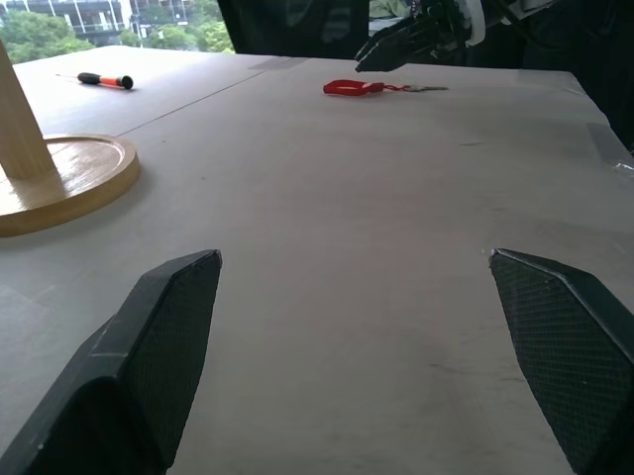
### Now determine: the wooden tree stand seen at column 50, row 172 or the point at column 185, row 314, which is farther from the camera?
The wooden tree stand seen at column 50, row 172

